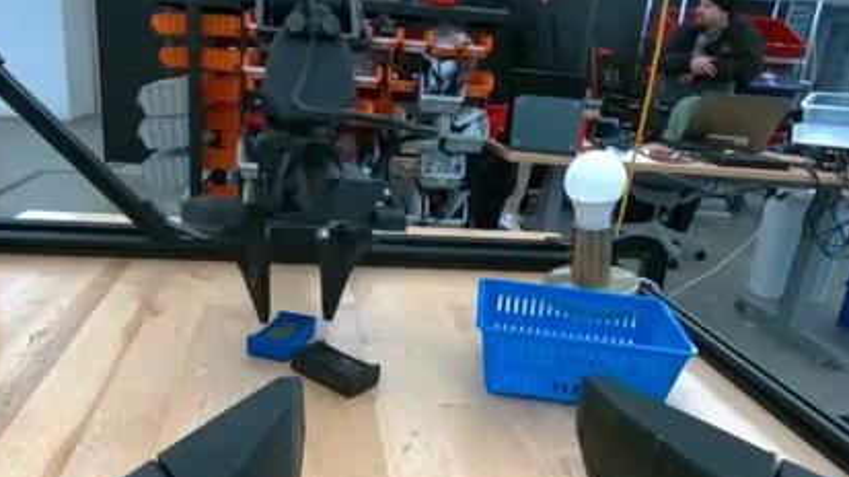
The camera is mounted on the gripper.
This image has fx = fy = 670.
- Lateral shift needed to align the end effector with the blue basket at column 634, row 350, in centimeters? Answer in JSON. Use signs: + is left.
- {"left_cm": -17.1}
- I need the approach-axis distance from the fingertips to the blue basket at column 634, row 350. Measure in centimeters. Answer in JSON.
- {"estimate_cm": 32.2}
